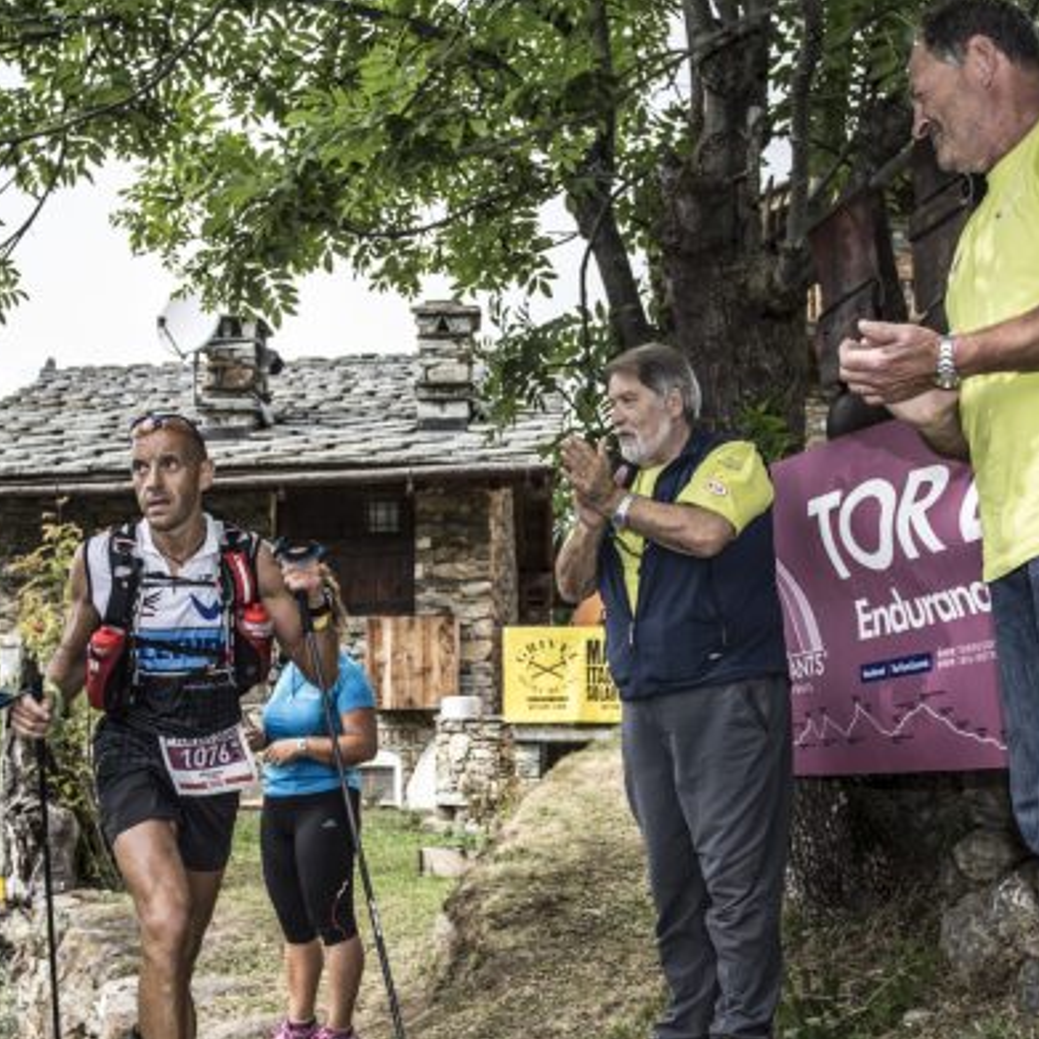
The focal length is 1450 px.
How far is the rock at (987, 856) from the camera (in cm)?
442.2
